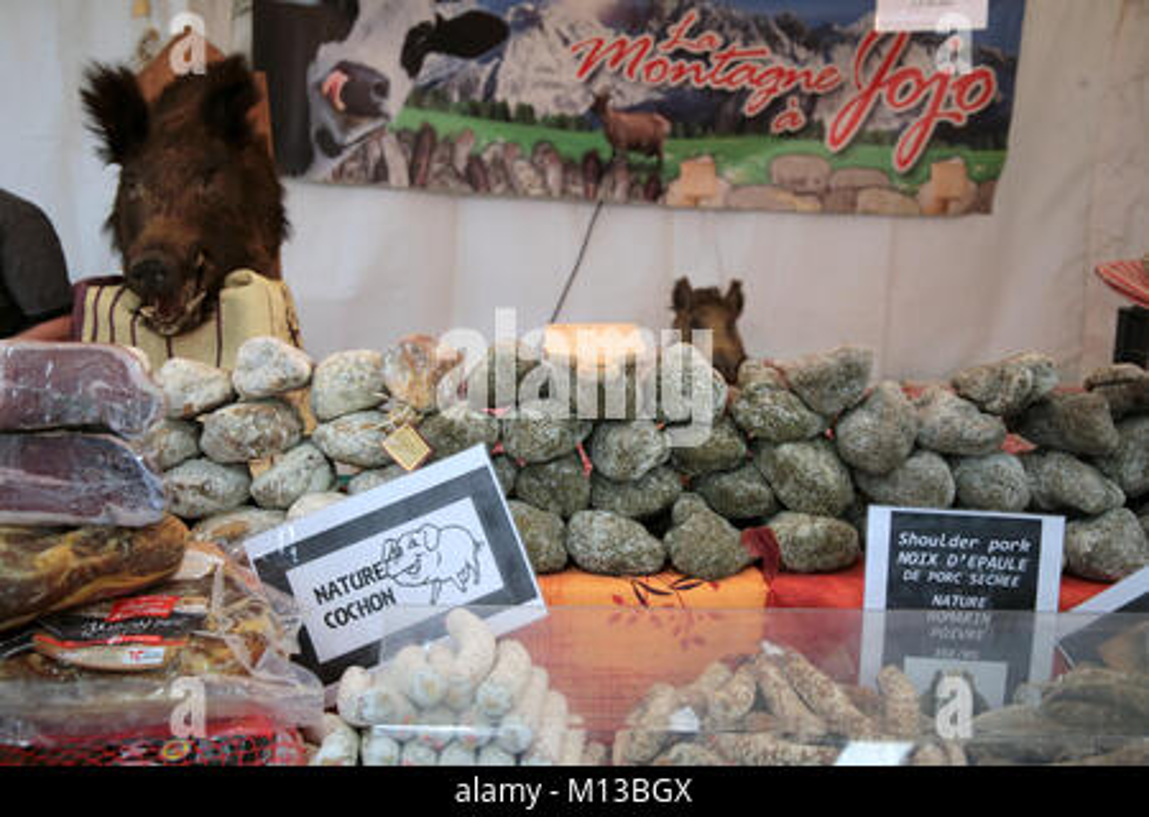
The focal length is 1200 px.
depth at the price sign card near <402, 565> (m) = 1.58
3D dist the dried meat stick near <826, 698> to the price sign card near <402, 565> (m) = 0.58
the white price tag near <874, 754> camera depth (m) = 1.21
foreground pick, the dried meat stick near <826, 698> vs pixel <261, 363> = dried meat stick near <826, 698>
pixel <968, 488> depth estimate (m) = 1.82
